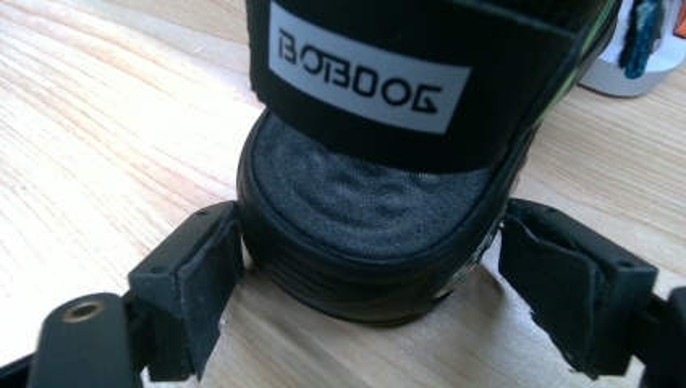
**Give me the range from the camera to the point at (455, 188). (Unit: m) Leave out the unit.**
0.071

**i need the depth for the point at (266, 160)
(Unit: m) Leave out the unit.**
0.078

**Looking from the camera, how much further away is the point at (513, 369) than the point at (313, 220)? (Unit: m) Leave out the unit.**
0.021

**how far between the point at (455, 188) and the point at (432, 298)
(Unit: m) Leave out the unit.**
0.025

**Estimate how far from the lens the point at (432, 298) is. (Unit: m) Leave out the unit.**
0.077

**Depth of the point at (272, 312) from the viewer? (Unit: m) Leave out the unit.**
0.096

